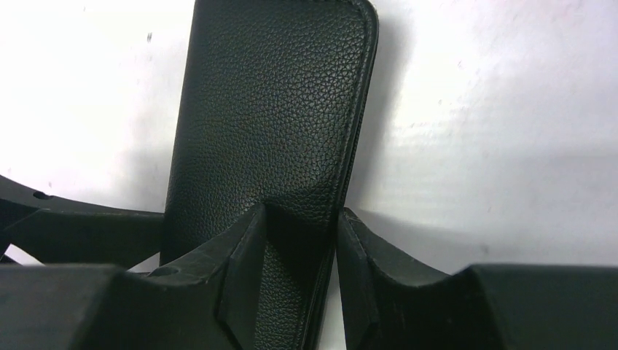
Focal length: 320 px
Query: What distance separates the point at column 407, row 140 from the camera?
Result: 13.9 centimeters
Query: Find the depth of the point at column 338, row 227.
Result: 12.7 centimeters
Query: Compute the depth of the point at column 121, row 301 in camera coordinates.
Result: 3.7 centimeters
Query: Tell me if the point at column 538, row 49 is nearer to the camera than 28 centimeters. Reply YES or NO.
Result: YES
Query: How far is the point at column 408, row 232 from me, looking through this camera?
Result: 14.1 centimeters
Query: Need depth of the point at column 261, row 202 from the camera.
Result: 15.3 centimeters
